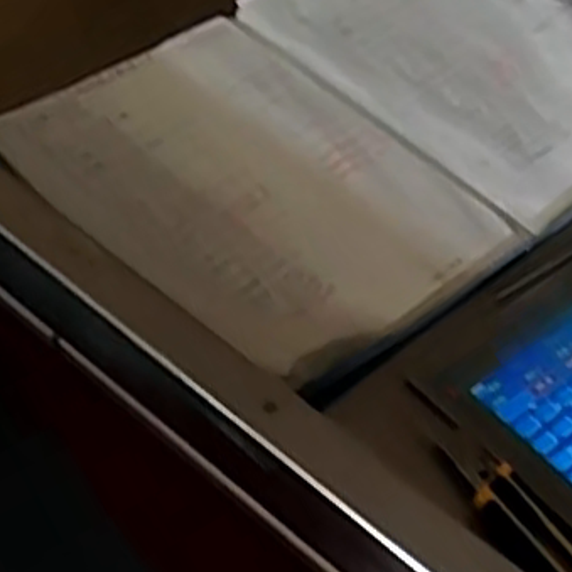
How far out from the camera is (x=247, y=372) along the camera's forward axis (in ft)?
1.519

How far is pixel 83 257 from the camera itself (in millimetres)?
498

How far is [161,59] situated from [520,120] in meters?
0.261

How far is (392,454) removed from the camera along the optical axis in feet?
1.753

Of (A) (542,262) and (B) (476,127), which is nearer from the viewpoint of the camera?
(A) (542,262)

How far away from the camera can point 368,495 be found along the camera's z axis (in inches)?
16.36

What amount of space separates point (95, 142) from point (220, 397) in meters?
0.294

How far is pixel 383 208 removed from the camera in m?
0.649

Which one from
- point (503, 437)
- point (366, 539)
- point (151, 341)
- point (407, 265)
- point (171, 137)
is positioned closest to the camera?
point (366, 539)

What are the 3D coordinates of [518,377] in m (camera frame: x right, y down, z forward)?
(0.135, 0.053, 0.571)

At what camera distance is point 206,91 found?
721 millimetres

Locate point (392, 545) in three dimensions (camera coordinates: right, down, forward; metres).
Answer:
(0.044, 0.107, 0.405)

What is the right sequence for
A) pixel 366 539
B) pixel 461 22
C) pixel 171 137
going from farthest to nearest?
pixel 461 22
pixel 171 137
pixel 366 539

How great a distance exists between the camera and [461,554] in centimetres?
40.0

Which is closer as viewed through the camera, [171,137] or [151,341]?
[151,341]

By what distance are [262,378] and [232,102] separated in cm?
30.7

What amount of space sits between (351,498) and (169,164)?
327 mm

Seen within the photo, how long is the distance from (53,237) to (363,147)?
0.248 metres

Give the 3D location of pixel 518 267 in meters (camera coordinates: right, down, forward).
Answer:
(0.148, -0.012, 0.632)

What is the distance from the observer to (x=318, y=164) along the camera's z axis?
667 millimetres

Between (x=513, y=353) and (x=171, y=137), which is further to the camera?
(x=171, y=137)

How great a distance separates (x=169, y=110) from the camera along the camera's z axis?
2.327 ft

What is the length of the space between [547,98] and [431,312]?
20.5cm
